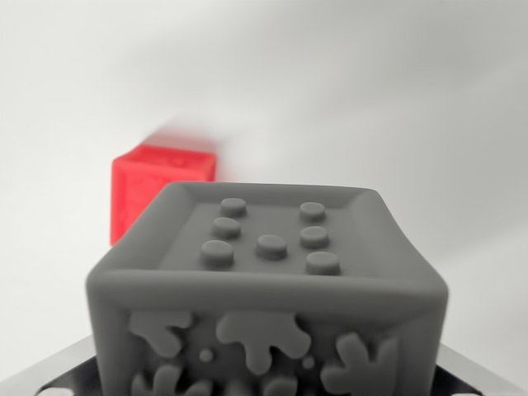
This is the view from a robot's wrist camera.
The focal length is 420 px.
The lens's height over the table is 28.8 centimeters.
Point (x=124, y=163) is 5.1 centimeters above the table.
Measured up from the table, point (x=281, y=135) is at 0.0 centimeters.
